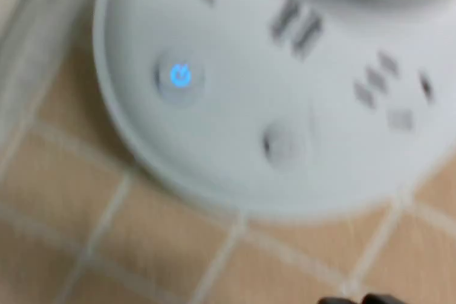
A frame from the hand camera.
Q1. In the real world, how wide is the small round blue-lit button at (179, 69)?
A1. Looks like 16 mm.

